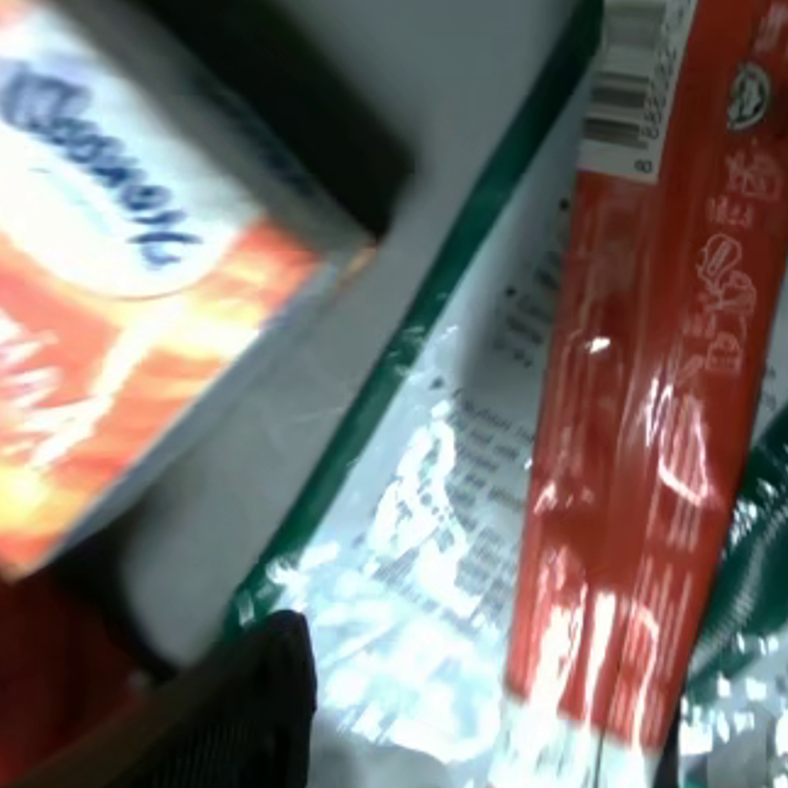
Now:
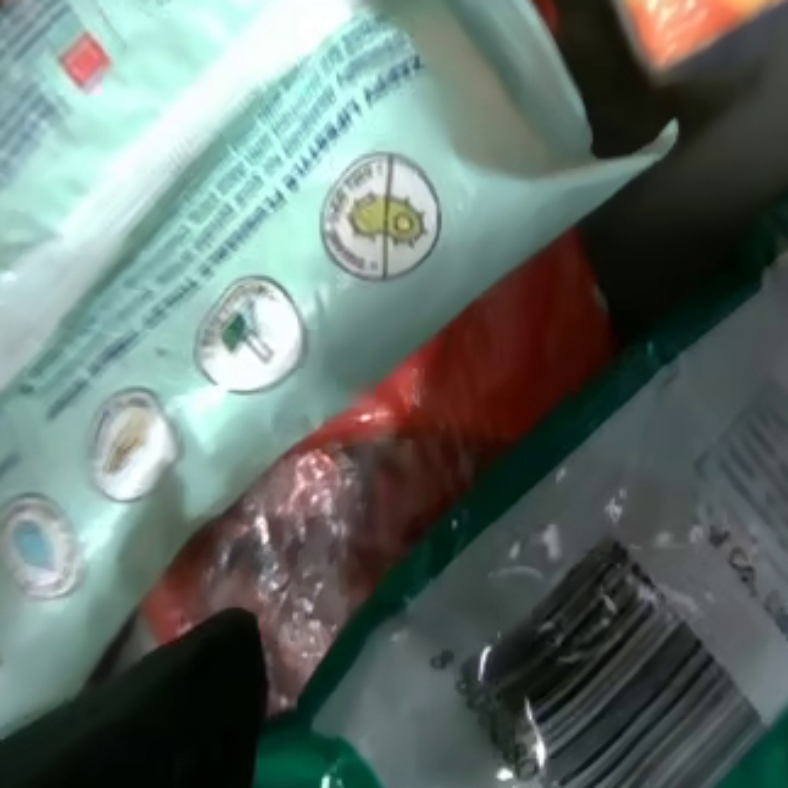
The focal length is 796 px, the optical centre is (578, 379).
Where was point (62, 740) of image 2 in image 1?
on the gripper
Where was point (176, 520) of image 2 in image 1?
out of view
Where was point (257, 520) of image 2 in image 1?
out of view
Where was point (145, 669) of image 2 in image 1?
on the gripper
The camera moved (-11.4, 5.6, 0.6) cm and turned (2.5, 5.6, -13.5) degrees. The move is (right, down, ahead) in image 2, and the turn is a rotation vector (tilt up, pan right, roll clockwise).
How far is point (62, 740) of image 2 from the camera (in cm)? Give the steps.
Match in image 1: it moves with the camera, so can't triangulate
Estimated depth ≈ 6.3 cm
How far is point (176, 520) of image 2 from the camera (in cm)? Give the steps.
Match in image 1: out of view, so can't triangulate
Estimated depth ≈ 9.7 cm
